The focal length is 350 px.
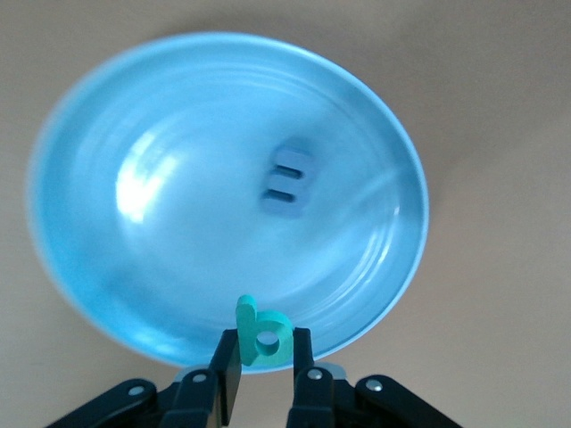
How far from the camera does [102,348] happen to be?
0.242m

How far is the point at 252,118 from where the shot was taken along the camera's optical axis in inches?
6.57

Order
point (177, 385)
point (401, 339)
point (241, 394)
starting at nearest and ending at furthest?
point (177, 385) → point (401, 339) → point (241, 394)

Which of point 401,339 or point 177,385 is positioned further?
point 401,339

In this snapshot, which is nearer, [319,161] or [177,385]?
[177,385]

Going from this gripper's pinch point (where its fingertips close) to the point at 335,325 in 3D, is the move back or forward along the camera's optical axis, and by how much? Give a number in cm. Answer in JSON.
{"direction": "forward", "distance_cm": 5.9}

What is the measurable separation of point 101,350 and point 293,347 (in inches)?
6.80

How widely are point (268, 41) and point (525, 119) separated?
0.462 feet

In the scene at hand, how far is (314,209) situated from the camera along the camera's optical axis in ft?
0.632

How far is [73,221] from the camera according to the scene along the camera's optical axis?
0.177 metres

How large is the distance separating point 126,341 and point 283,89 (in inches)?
6.66

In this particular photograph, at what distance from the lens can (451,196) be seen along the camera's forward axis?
200 millimetres

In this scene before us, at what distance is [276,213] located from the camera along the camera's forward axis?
0.611ft

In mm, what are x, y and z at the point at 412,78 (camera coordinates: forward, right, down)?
(168, 61, -68)

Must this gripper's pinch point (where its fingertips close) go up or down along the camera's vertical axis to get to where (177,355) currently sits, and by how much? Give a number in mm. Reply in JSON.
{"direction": "down", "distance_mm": 25}

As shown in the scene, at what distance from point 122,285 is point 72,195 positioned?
6.0 cm

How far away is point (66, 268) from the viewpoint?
18.2cm

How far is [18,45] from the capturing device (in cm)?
15.2

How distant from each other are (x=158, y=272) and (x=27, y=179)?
0.084 m

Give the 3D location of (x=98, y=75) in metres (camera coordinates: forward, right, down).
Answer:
(0.138, -0.077, -0.058)

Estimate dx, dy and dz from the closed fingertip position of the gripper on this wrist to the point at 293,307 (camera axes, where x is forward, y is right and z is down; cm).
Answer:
(6.0, 1.3, -0.4)

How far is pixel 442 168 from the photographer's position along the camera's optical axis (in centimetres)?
19.1

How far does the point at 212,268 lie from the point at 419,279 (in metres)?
0.134

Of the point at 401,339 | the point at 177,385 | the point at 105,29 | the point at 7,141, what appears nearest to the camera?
the point at 177,385

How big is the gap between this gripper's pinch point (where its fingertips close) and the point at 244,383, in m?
0.127

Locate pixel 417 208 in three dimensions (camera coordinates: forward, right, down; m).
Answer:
(0.176, 0.066, -0.005)

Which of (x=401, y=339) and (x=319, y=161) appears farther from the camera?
(x=401, y=339)
